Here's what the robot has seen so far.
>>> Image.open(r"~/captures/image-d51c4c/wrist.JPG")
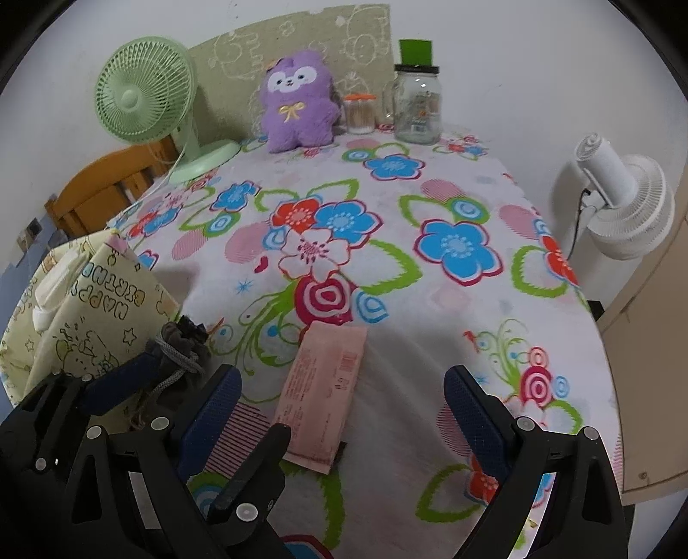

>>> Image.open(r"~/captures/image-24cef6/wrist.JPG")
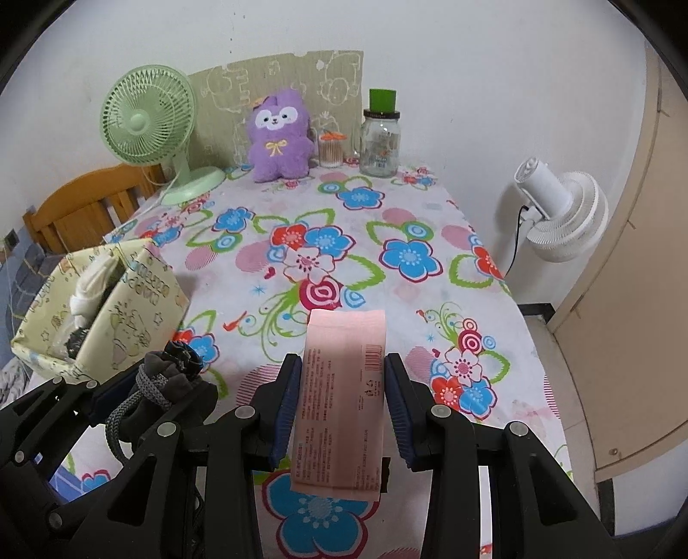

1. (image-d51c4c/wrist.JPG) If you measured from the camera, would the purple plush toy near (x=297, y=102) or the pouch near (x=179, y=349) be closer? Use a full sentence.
Weighing the purple plush toy near (x=297, y=102) against the pouch near (x=179, y=349) for camera distance, the nearer is the pouch.
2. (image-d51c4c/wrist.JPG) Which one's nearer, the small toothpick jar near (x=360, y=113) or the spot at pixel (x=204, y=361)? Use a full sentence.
Of the small toothpick jar near (x=360, y=113) and the spot at pixel (x=204, y=361), nearest the camera position is the spot at pixel (x=204, y=361).
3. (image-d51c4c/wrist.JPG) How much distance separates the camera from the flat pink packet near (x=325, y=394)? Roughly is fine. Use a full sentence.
The flat pink packet near (x=325, y=394) lies at roughly 0.14 m from the camera.
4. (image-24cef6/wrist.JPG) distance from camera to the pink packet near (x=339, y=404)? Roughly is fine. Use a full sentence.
Relative to the camera, the pink packet near (x=339, y=404) sits at a depth of 0.11 m.
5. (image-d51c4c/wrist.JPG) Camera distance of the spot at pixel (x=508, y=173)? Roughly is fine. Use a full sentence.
The distance between the lens and the spot at pixel (x=508, y=173) is 0.30 m.
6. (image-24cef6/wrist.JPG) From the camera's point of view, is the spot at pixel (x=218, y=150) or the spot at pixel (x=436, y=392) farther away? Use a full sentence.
Between the spot at pixel (x=436, y=392) and the spot at pixel (x=218, y=150), the object deeper in the scene is the spot at pixel (x=218, y=150).
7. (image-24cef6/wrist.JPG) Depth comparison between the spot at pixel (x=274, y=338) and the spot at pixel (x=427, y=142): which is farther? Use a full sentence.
Ranking the spot at pixel (x=274, y=338) and the spot at pixel (x=427, y=142) by depth, the farther comes out as the spot at pixel (x=427, y=142).
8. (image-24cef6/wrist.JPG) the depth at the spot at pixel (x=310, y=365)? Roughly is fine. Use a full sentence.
The picture puts the spot at pixel (x=310, y=365) at a depth of 0.12 m.
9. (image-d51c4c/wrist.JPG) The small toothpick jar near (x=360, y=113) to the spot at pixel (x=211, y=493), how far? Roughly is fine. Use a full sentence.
The real-world distance between the small toothpick jar near (x=360, y=113) and the spot at pixel (x=211, y=493) is approximately 0.54 m.
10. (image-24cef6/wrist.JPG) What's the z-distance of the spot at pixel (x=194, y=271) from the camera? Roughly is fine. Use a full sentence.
The range from the camera to the spot at pixel (x=194, y=271) is 0.32 m.
